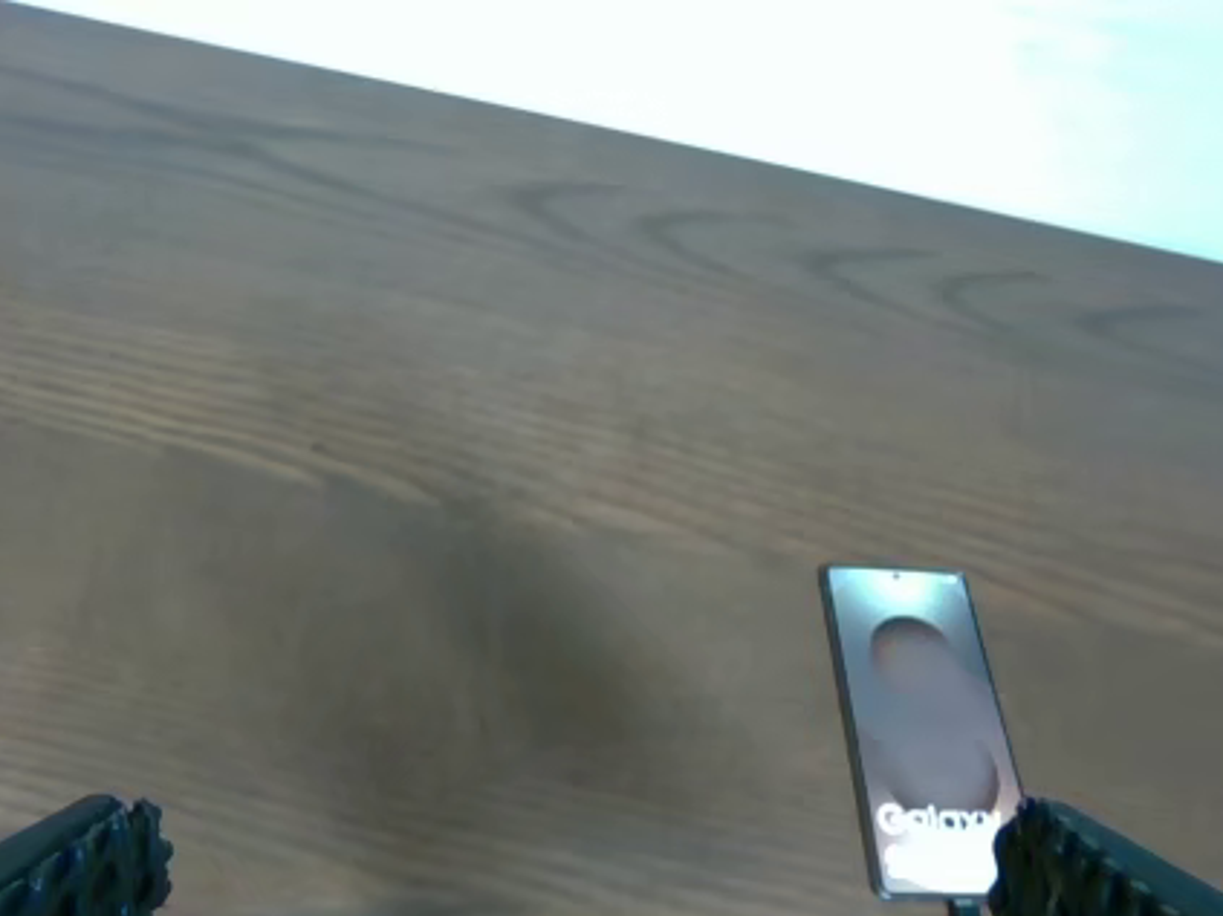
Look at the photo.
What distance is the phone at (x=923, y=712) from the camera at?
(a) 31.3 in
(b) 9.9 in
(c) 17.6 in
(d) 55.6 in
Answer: c
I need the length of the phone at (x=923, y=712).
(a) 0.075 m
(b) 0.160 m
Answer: b
